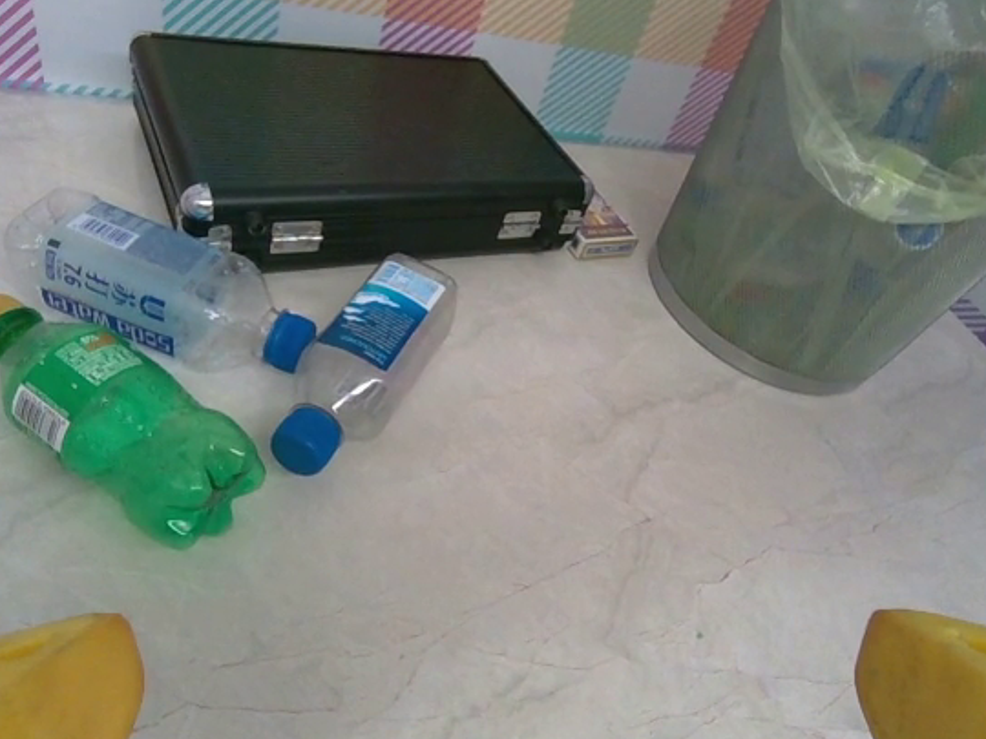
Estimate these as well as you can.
**What's the gripper-frame vertical offset between the gripper's line and the thin crinkly bag near (904, 52)?**
Looks like 6.5 centimeters up.

**Give the horizontal offset in the image from the fingertips to the thin crinkly bag near (904, 52).**
Roughly 21.6 centimeters right.

**how far is the green bottle near (119, 426) in front of gripper along the direction its pointing**
Approximately 20.1 centimeters.

**if the hand moves 50 centimeters straight ahead, does it still fall short of the thin crinkly bag near (904, 52)
Write 1 for yes and 0 for no.**
0

**Is the green bottle near (119, 426) on the gripper's right or left side?**
The answer is left.

